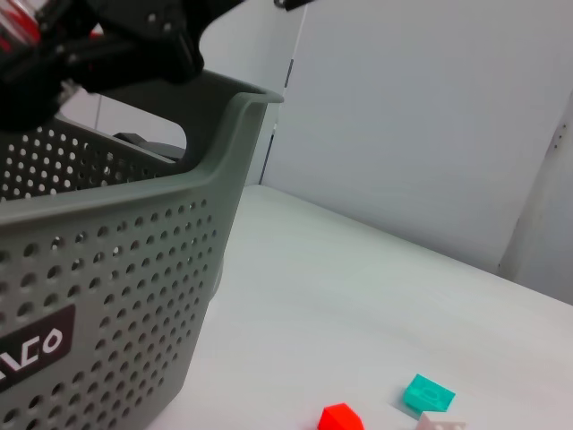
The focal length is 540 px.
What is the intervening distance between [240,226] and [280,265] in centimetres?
10.7

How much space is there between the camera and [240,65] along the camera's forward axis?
28.26 inches

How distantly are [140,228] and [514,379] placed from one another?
0.40 metres

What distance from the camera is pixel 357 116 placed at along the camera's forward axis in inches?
32.70

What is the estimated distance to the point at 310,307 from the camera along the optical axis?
0.51m

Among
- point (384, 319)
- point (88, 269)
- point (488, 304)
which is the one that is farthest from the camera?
point (488, 304)

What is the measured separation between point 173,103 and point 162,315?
144 mm

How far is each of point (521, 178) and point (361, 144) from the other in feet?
0.76

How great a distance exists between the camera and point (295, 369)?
0.40 meters

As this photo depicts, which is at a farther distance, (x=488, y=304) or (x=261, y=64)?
(x=261, y=64)

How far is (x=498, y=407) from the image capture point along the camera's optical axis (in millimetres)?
428

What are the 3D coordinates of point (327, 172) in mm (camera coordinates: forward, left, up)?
(864, -74, 73)

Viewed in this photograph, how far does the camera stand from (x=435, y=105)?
79.2 centimetres

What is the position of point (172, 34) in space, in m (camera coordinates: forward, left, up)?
(0.219, 0.043, 0.073)

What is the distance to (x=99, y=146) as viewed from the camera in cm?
37.4

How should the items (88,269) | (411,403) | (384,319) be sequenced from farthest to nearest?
(384,319), (411,403), (88,269)

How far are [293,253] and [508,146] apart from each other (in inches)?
14.36

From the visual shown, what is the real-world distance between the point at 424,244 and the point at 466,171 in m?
0.12

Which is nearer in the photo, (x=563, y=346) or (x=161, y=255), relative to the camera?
(x=161, y=255)

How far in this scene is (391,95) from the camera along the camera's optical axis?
31.83 inches

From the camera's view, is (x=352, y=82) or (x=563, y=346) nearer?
(x=563, y=346)

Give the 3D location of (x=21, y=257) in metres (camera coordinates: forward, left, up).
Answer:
(0.160, 0.076, -0.011)

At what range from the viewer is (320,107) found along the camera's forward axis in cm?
84.6
